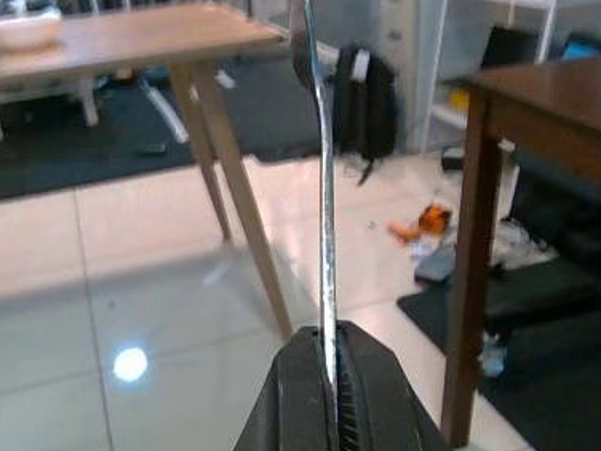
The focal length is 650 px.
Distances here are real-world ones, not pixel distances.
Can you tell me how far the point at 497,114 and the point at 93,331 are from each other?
105.5 centimetres

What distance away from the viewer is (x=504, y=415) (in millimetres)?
1207

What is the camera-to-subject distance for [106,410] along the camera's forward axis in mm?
1249

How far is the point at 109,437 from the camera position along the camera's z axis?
118.0cm

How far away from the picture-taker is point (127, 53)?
106.5 centimetres

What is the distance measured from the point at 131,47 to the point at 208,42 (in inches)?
5.36

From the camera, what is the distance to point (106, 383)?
1.33 m

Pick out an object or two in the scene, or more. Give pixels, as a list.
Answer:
- silver fork (323, 125)

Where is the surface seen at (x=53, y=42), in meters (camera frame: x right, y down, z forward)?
(-0.478, -0.353, 1.232)

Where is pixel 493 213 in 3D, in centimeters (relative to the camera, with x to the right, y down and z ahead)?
(26.9, -1.6, 93.4)

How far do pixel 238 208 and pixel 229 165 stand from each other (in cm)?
9.1

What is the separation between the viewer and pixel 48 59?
106.8cm

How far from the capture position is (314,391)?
0.09 m

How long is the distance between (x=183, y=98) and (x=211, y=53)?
21.27 inches

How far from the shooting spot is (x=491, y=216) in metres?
0.94
